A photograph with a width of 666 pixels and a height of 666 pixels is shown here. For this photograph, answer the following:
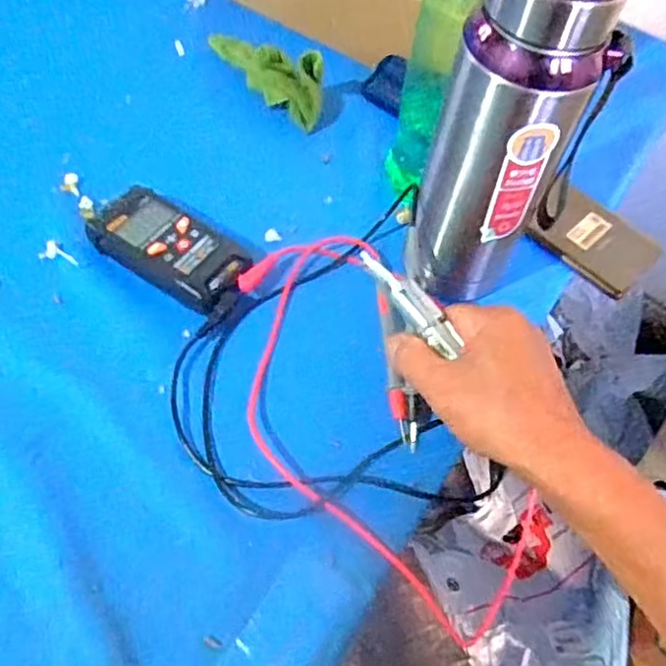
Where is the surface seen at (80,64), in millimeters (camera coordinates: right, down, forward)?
(-228, -242, 609)

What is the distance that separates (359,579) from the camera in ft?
1.283

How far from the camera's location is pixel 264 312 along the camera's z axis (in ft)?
1.583

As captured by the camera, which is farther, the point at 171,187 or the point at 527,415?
the point at 171,187

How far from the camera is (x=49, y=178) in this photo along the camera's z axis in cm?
52.9

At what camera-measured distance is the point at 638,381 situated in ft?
3.155

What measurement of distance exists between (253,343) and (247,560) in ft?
0.481

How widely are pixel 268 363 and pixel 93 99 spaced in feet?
0.996

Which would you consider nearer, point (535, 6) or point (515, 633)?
point (535, 6)

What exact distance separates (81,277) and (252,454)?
0.183 metres

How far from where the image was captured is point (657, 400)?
97.3 cm

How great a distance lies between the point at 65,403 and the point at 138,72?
1.093ft

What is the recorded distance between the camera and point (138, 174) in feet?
1.778

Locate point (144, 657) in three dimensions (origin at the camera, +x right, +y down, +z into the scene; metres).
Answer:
(-0.099, 0.171, 0.356)

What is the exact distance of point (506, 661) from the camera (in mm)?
870

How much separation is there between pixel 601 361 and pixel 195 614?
72.4cm

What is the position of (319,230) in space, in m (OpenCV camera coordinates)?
(-0.010, -0.080, 0.526)

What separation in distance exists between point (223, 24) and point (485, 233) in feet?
1.227

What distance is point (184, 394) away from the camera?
43.9 centimetres

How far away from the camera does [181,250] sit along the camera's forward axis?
0.474m

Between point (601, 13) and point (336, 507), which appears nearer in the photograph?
point (601, 13)

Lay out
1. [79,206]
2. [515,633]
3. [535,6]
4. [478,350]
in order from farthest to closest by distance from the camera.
[515,633]
[79,206]
[478,350]
[535,6]

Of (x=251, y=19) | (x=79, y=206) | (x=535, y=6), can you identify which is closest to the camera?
(x=535, y=6)
